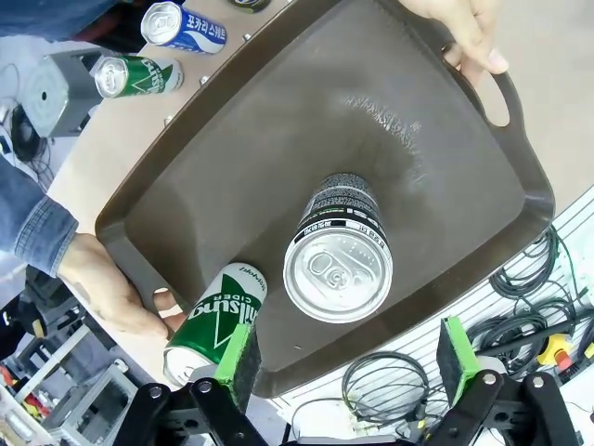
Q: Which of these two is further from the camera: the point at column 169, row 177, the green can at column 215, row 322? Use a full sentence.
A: As for the point at column 169, row 177 and the green can at column 215, row 322, the farther away is the point at column 169, row 177.
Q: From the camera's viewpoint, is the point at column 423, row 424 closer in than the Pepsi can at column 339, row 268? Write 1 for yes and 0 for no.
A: 0
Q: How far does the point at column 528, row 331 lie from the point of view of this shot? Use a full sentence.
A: Looking through the camera, the point at column 528, row 331 is about 62.4 cm away.
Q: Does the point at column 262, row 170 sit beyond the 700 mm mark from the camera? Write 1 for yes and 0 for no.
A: 0
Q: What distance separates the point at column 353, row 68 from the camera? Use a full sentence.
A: The depth of the point at column 353, row 68 is 25.5 cm.
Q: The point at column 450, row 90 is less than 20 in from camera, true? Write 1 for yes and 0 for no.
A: 1
